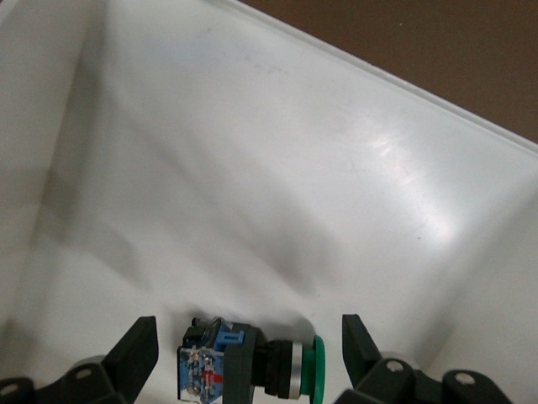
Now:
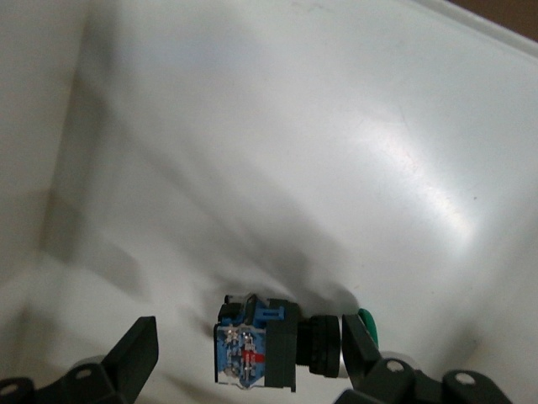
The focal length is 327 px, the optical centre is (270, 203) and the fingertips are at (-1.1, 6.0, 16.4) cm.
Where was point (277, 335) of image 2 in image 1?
[234, 357]
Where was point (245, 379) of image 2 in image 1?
[205, 397]
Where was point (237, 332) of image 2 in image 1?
[198, 354]
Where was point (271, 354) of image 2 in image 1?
[229, 375]
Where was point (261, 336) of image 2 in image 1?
[219, 358]
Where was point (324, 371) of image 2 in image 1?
[277, 393]
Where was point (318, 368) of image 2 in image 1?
[270, 389]
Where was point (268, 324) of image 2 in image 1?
[227, 347]
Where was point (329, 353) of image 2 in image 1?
[280, 376]
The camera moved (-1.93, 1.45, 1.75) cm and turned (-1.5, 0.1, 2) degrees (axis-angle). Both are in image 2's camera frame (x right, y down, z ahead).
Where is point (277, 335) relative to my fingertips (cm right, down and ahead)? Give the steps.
In image 1: (234, 357)
Lens distortion: small
With the camera's turn undone = (234, 357) rotated by (1.5, -0.1, -2) degrees = (239, 348)
Disparity in x = 239 - 277 = -38 px
Pixels from centre = 239 - 270 = -31 px
Depth = (focal length * move right - pixels from centre * move ahead) / disparity = (327 * (-1.93) - (-31) * 1.75) / (-38) = (-631.11 - (-54.25)) / (-38) = -576.86 / (-38) = 15.2 cm
Right of the camera = (x - centre x) * depth / focal length = (277 - 270) * 15.2 / 327 = 0.3 cm
Down from the camera = (y - centre y) * depth / focal length = (335 - 203) * 15.2 / 327 = 6.1 cm
From the fingertips = (right, down, depth) - fingertips = (0.3, 6.1, 15.2) - (-1.1, 6.0, 16.4) = (1.4, 0.1, -1.2) cm
Between the fingers? yes
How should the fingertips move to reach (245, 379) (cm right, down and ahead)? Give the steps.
In image 1: (205, 397)
Lens distortion: small
With the camera's turn undone = (205, 397) rotated by (1.5, -0.1, -2) degrees = (212, 388)
Disparity in x = 212 - 245 = -33 px
Pixels from centre = 212 - 270 = -58 px
Depth = (focal length * move right - pixels from centre * move ahead) / disparity = (327 * (-1.93) - (-58) * 1.75) / (-33) = (-631.11 - (-101.5)) / (-33) = -529.61 / (-33) = 16.0 cm
Right of the camera = (x - centre x) * depth / focal length = (245 - 270) * 16.0 / 327 = -1.2 cm
Down from the camera = (y - centre y) * depth / focal length = (379 - 203) * 16.0 / 327 = 8.6 cm
From the fingertips = (right, down, depth) - fingertips = (-1.2, 8.6, 16.0) - (-1.1, 6.0, 16.4) = (-0.1, 2.6, -0.4) cm
Between the fingers? no
